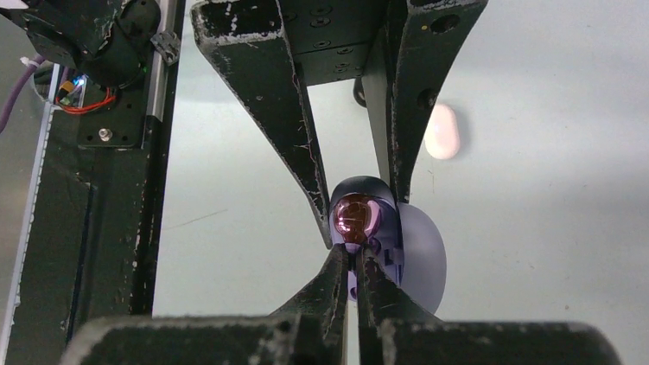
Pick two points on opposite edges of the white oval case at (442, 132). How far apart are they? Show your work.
Physical size ≈ 6.5 cm
Edge pixels: (442, 104), (442, 159)
Apparent size = 159 - 104 = 55 px
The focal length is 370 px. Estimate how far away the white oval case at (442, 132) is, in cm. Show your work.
Depth = focal length * physical size / apparent size = 370 * 6.5 / 55 = 43.7 cm
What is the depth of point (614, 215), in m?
0.432
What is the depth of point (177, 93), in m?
0.448
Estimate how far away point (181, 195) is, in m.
0.422
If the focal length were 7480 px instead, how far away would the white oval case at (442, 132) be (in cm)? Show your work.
Depth = focal length * physical size / apparent size = 7480 * 6.5 / 55 = 884.0 cm
